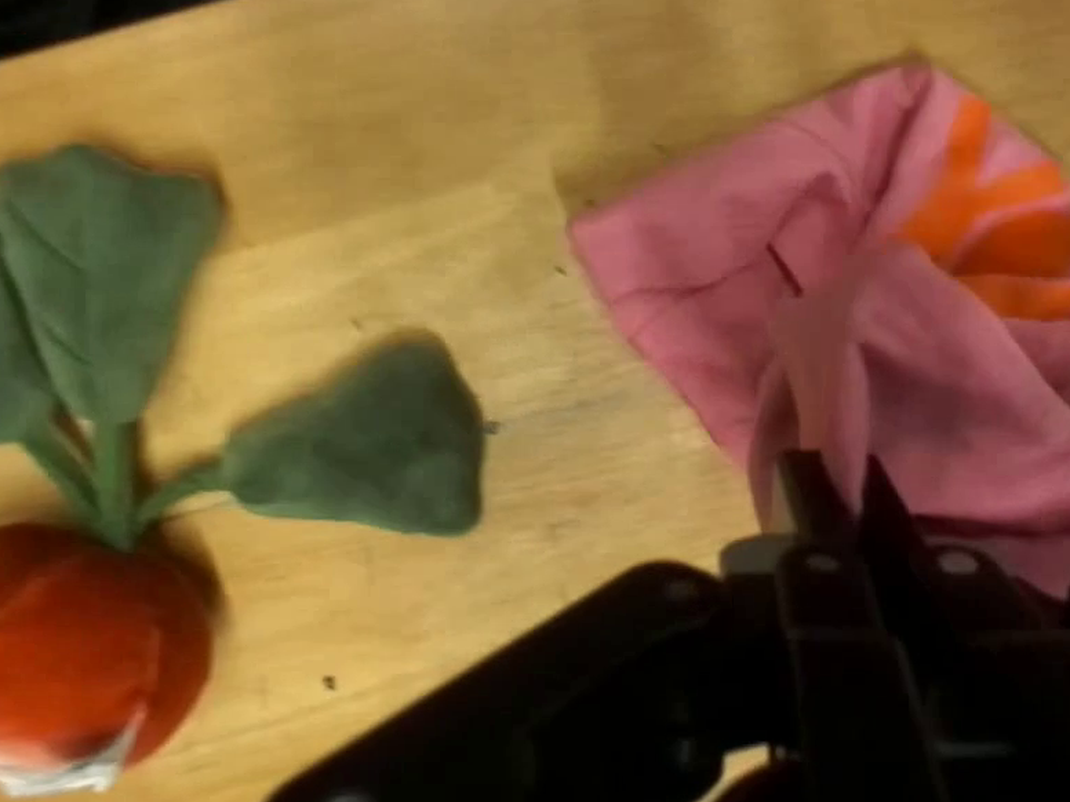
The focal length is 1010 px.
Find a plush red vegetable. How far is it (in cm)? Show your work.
Position in the image: (58, 644)
Edge pixels: (62, 528), (62, 769)
Apparent size = 769 - 528 = 241 px
Physical size ≈ 6.8 cm
Distance = focal length * physical size / apparent size = 1010 * 6.8 / 241 = 28.5 cm
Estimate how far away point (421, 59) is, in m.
0.294
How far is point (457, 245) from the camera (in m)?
0.313
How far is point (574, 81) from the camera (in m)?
0.300
